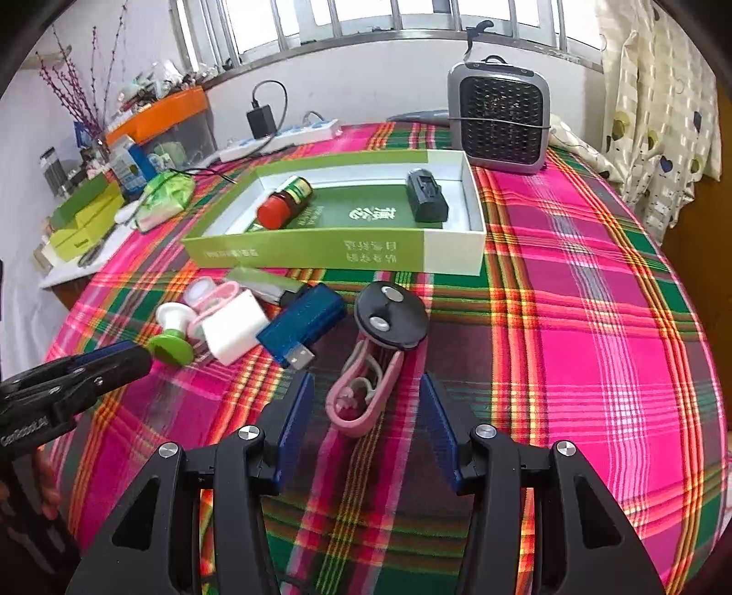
After swapping the grey fan heater with the black round fob, is the grey fan heater on the left or right side of the black round fob, as seen by the camera?
=> left
After applying np.flipud to the image, which would appear higher, the black round fob or the grey fan heater?
=> the black round fob
Turn the photo upside down with a half-turn. Is the black round fob then to the right or left of the grey fan heater?
=> right
If an ultrasonic sensor beside the lens pinged both, which echo would return first: the grey fan heater or the black round fob?
=> the black round fob
